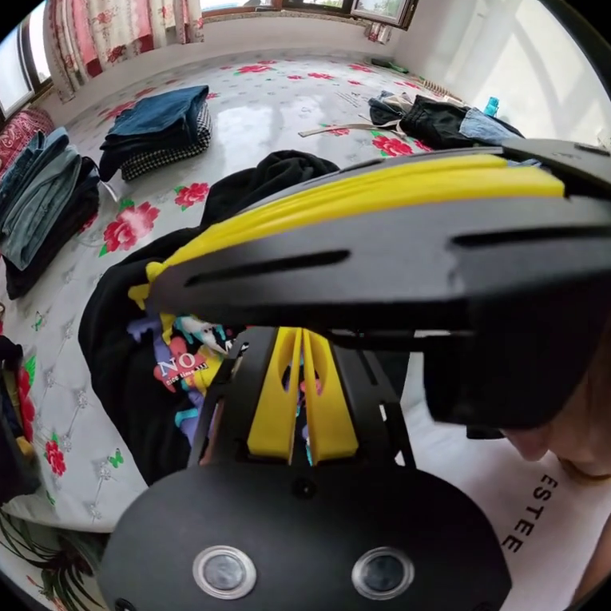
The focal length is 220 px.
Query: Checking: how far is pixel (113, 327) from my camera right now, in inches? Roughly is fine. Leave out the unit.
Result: 13
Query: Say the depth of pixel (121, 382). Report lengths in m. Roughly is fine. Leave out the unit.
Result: 0.31
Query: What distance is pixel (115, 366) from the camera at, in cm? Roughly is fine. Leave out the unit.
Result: 31
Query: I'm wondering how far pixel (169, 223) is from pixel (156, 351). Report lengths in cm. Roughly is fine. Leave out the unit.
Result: 35
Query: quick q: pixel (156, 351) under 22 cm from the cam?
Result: no
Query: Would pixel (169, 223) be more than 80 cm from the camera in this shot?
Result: no
